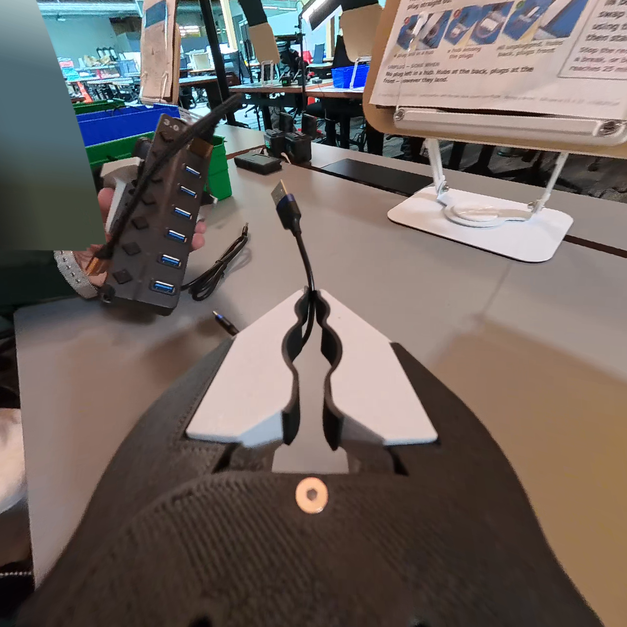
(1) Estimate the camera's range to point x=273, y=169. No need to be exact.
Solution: 25 inches
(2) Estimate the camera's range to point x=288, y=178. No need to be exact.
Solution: 24 inches
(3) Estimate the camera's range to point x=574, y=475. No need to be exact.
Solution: 7 inches
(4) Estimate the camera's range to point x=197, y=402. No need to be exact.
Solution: 3 inches
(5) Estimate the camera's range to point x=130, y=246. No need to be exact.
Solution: 7 inches
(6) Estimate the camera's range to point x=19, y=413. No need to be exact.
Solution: 10 inches
